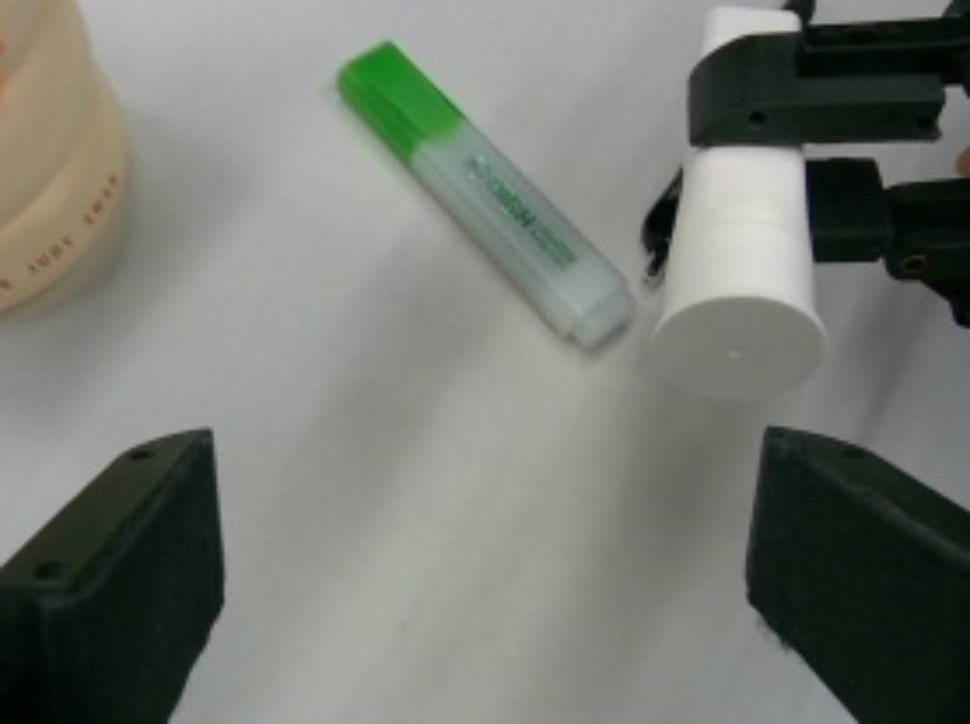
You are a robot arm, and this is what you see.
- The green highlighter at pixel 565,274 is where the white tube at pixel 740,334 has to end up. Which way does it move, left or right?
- Left.
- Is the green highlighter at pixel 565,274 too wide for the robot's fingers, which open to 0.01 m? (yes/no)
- Yes.
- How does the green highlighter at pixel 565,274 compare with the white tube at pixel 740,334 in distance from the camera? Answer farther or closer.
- Farther.
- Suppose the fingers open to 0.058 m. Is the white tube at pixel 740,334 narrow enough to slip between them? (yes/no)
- Yes.
